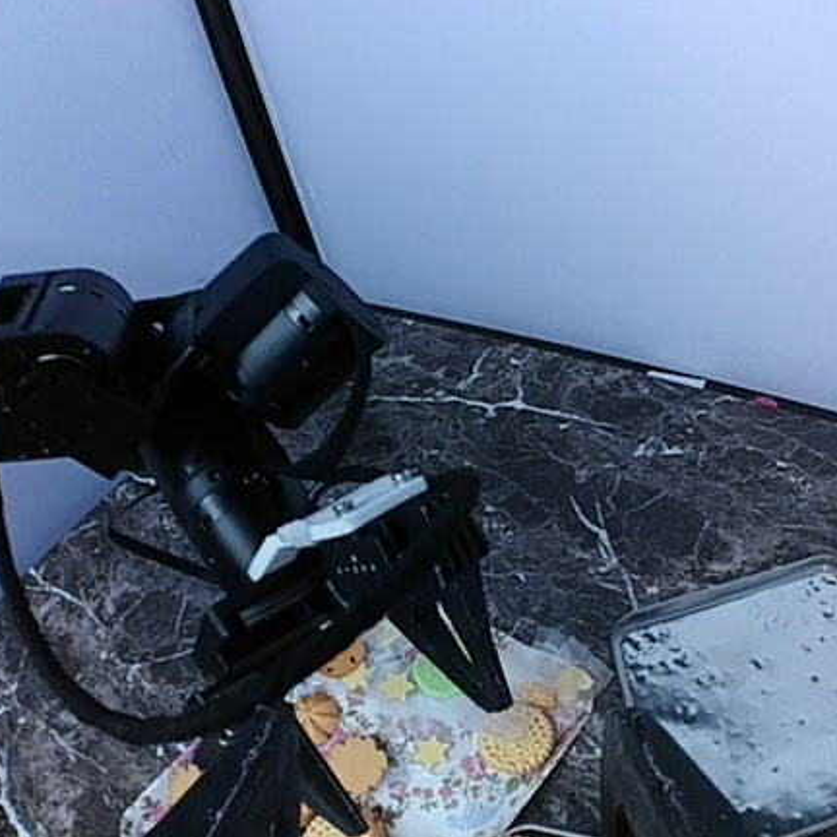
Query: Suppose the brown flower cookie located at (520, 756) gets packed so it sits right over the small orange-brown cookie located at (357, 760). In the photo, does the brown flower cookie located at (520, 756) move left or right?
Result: left
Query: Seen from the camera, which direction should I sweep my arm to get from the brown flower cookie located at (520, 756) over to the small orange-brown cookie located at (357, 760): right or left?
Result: left
